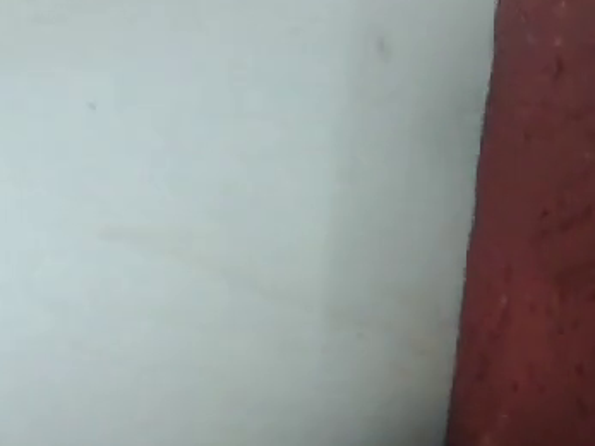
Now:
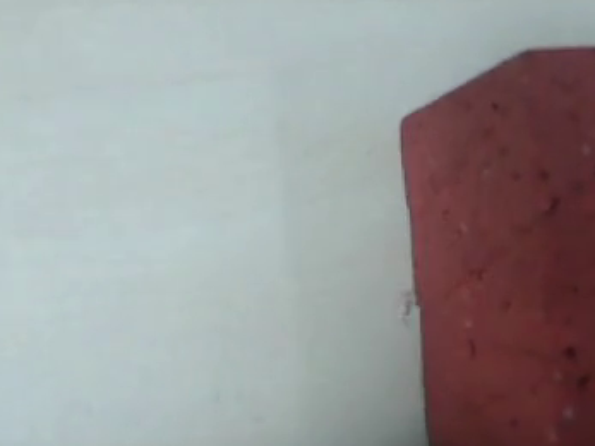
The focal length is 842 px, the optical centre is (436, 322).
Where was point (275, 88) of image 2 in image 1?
out of view
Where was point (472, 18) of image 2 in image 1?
out of view
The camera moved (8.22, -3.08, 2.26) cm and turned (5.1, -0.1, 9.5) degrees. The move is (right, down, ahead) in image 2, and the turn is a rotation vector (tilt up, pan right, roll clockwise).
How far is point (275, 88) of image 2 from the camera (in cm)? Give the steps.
Match in image 1: out of view, so can't triangulate
Depth ≈ 14.0 cm
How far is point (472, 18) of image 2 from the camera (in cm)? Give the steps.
Match in image 1: out of view, so can't triangulate
Depth ≈ 15.2 cm
